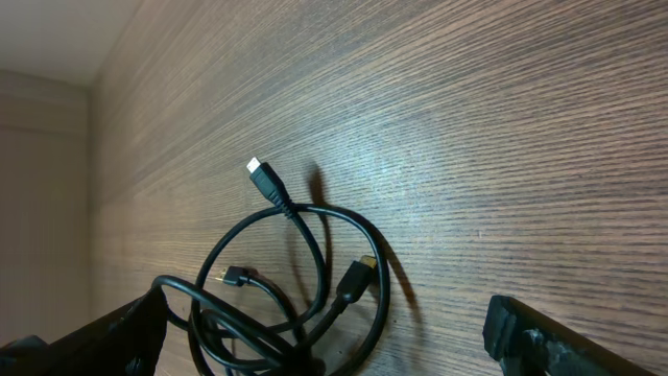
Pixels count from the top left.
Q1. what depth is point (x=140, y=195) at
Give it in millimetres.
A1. I'd say 475 millimetres.

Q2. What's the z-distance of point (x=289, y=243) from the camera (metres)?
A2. Estimated at 0.243 metres.

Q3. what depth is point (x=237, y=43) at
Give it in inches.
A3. The depth is 11.8 inches.

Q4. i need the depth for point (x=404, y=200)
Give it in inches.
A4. Around 7.0 inches.

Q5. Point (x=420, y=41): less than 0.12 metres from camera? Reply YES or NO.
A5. NO

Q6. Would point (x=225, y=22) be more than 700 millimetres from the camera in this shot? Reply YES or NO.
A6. NO

